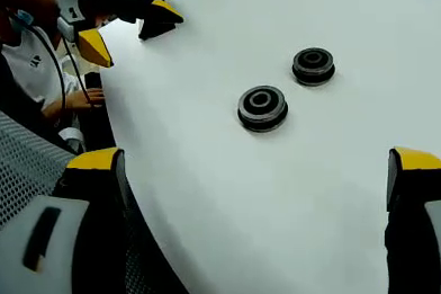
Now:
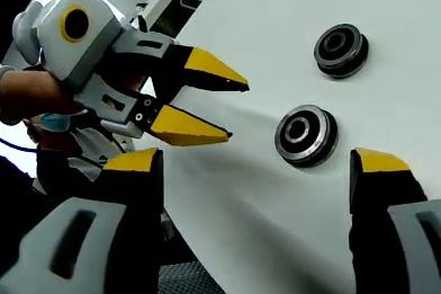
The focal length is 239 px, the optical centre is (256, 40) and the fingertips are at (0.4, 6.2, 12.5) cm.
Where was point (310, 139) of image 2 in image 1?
[266, 110]
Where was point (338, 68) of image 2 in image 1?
[305, 75]
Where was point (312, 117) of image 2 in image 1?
[274, 97]
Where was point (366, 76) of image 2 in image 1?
[326, 91]
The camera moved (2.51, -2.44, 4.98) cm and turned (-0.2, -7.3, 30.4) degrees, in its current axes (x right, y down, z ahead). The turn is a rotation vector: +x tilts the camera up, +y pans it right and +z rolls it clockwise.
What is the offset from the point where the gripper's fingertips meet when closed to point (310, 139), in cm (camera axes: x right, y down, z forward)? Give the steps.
Match in image 1: (266, 110)
Lens distortion: too large to triangulate
Depth by eye ≈ 13.9 cm
Right of the camera ≈ 3.4 cm
Down from the camera ≈ 6.2 cm
Offset = (right, down, depth) − fingertips = (3.4, 6.2, 13.9) − (0.4, 6.2, 12.5) = (3.0, 0.0, 1.4) cm
Would closing now pinch that exact spot? maybe
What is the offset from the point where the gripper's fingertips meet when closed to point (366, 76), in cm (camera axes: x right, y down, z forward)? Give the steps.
Match in image 1: (326, 91)
Lens distortion: significant, but it mostly cancels in the depth
Without the rotation = (326, 91) rotated by (0.2, 7.3, -30.4) degrees = (376, 40)
Shift in y = 40 − 76 = -36 px
Pixels from centre = 40 − 40 = 0 px
Depth = (focal length × move down − pixels from centre × move ahead) / shift = (239 × (-2.44) − 0 × 4.98) / (-36) = (-583.16 − 0) / (-36) = -583.16 / (-36) = 16.2 cm
Right of the camera ≈ 8.1 cm
Down from the camera ≈ 2.6 cm
Offset = (right, down, depth) − fingertips = (8.1, 2.6, 16.2) − (0.4, 6.2, 12.5) = (7.7, -3.6, 3.7) cm
Would closing now pinch that exact spot? no
